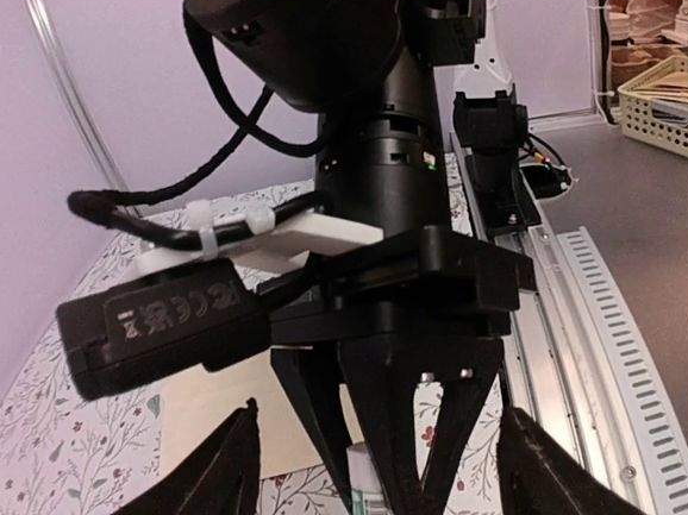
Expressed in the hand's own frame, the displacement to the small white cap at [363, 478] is 0.005 m left, 0.043 m down and 0.009 m forward.
